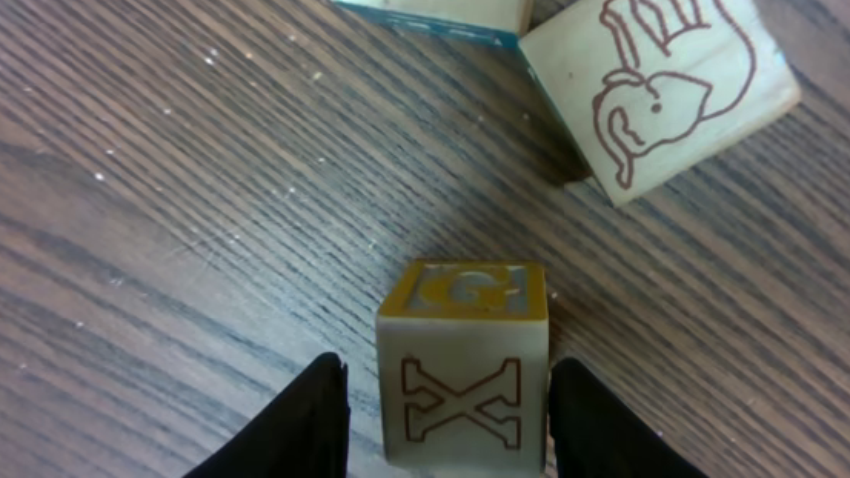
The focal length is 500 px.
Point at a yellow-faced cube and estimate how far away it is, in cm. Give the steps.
Location: (463, 311)
Edge pixels: (380, 368), (547, 368)
Size in the image = 547 - 380 = 167 px
Actual size ≈ 2.9 cm
Depth = focal length × actual size / size in the image = 500 × 2.9 / 167 = 8.7 cm
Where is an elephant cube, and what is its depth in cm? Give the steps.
Location: (661, 73)
Edge pixels: (567, 125), (756, 12)
Size in the image = √((756 - 567)² + (125 - 12)²) = 220 px
Actual size ≈ 3.0 cm
Depth = focal length × actual size / size in the image = 500 × 3.0 / 220 = 6.8 cm
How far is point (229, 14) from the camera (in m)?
0.108
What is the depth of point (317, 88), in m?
0.109
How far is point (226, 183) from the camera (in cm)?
11.6
